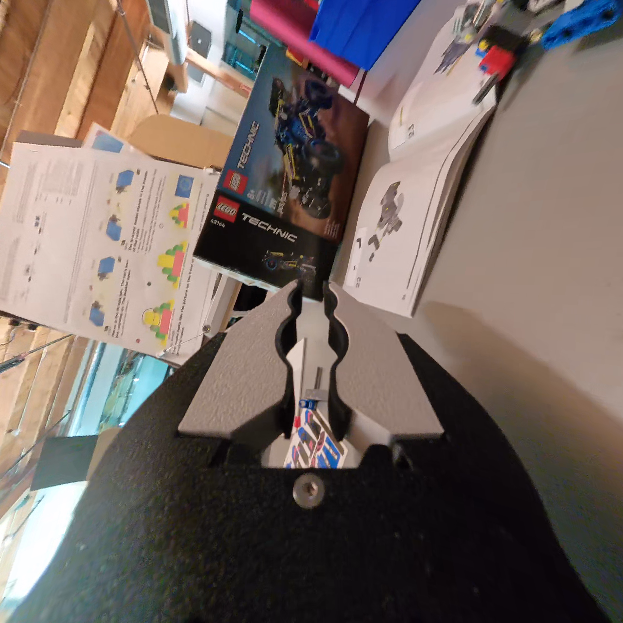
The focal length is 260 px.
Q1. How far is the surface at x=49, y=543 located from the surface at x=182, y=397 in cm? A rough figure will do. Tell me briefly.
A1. Around 740 cm.

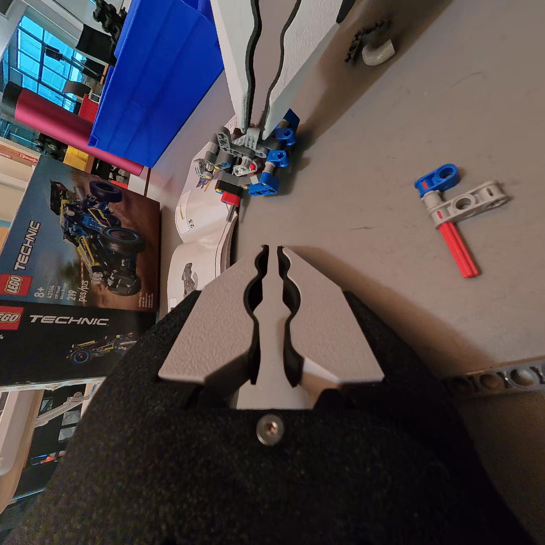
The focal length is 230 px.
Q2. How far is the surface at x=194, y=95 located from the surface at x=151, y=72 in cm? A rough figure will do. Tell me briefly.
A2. Around 6 cm.

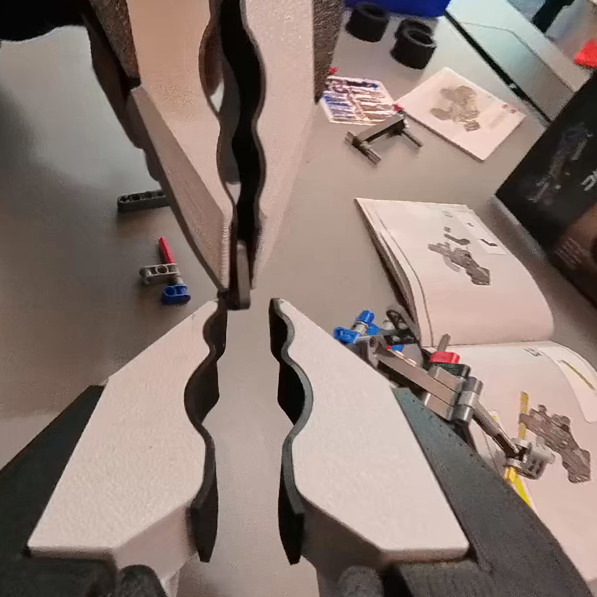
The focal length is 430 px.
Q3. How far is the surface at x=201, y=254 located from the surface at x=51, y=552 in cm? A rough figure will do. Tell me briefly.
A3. Around 10 cm.

